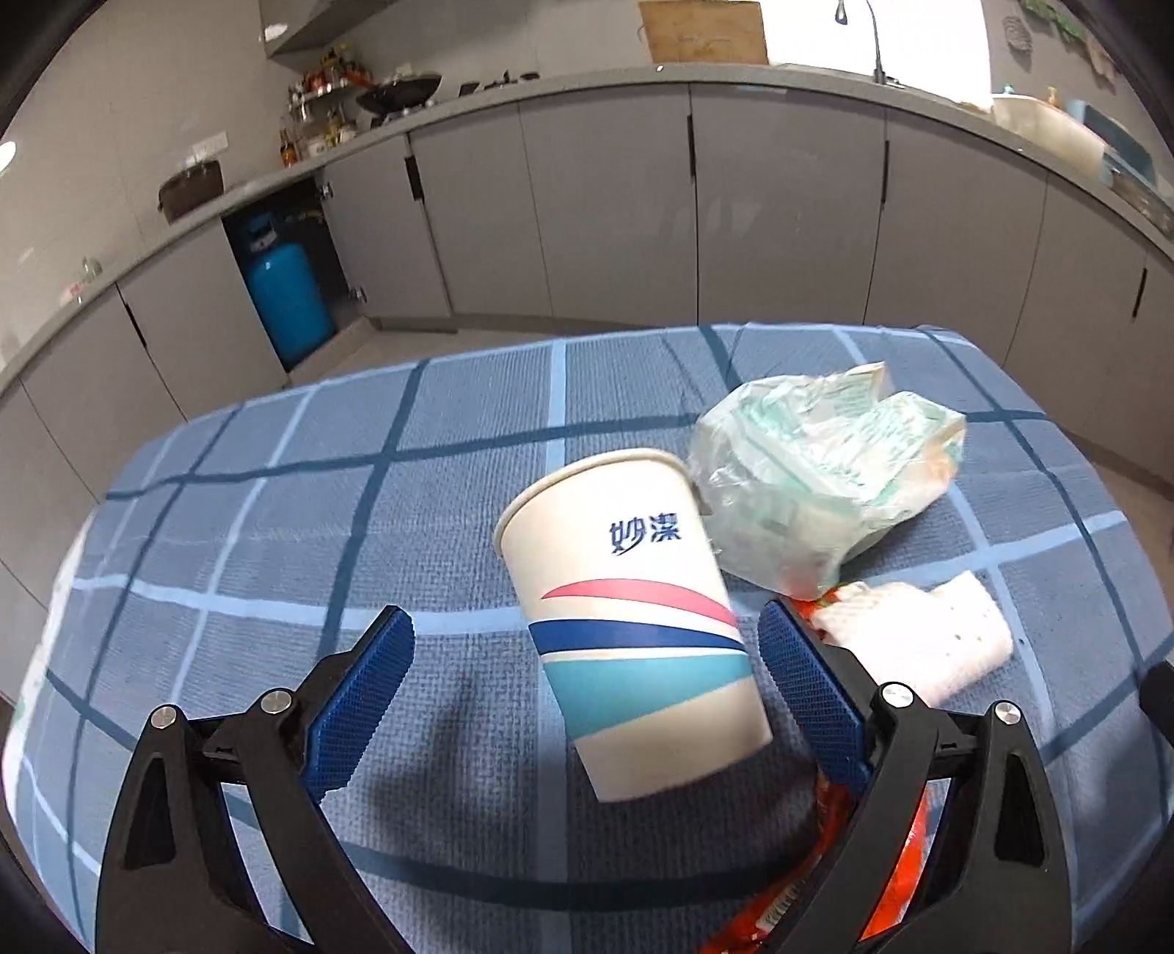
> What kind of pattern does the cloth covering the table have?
Plaid of crossing stripes
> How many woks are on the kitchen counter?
There is one wok on the counter.
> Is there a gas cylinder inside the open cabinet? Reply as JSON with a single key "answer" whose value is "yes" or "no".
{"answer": "yes"}
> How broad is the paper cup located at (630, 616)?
roughly 0.053 metres
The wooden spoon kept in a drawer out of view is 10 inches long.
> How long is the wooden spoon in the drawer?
10 inches
